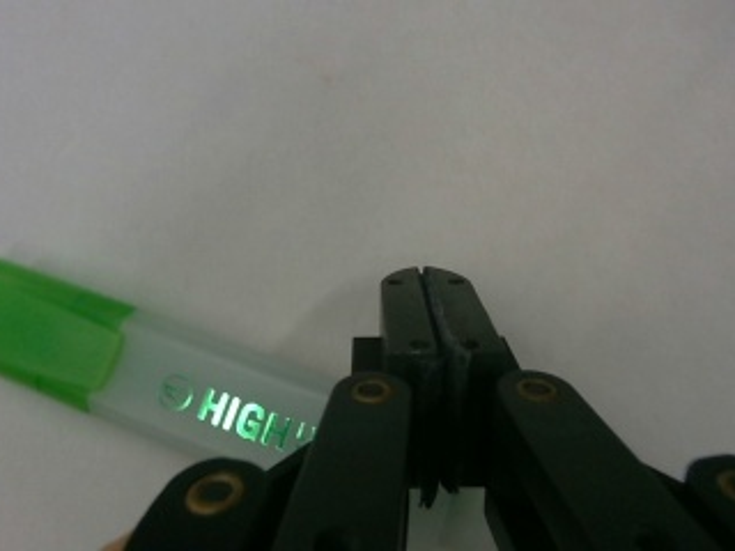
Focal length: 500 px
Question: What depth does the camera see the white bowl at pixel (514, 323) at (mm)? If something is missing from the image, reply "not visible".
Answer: not visible

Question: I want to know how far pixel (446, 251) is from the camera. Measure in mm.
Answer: 134

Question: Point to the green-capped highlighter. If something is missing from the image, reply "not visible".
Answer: (125, 368)

